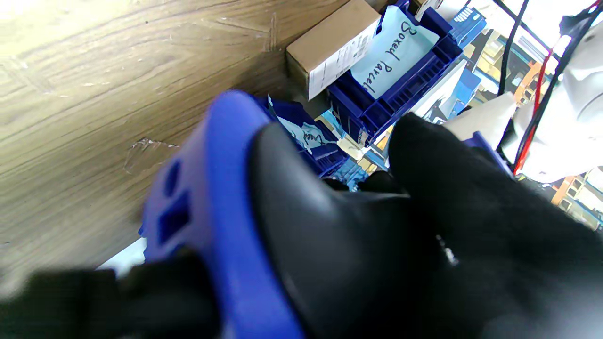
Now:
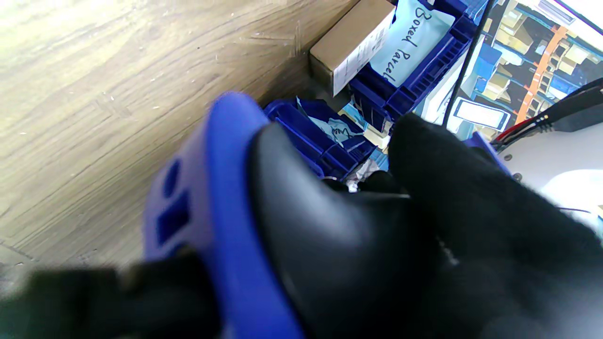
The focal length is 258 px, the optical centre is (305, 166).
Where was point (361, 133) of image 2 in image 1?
[334, 141]
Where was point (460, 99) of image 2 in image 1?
[437, 119]
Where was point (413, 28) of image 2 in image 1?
[398, 41]
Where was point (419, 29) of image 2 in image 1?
[403, 44]
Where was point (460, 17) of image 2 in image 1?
[444, 36]
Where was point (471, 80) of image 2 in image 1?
[450, 102]
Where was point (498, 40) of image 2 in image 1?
[479, 67]
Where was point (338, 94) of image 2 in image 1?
[315, 98]
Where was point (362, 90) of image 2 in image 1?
[340, 97]
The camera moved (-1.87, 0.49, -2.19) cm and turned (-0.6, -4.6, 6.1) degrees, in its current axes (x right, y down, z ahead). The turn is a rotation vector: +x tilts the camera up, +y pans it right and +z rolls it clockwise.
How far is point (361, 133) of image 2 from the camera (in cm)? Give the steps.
Match in image 1: (334, 141)
Lens distortion: small
With the camera's turn undone = (334, 141) rotated by (0.6, 4.6, -6.1) degrees = (352, 134)
Parallax in x = 352 − 361 = -9 px, too small to triangulate
Depth by eye ≈ 44.2 cm
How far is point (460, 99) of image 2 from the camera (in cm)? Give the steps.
Match in image 1: (437, 119)
Lens distortion: small
With the camera's turn undone = (437, 119) rotated by (0.6, 4.6, -6.1) degrees = (458, 98)
Parallax in x = 458 − 460 = -2 px, too small to triangulate
Depth by eye ≈ 78.0 cm
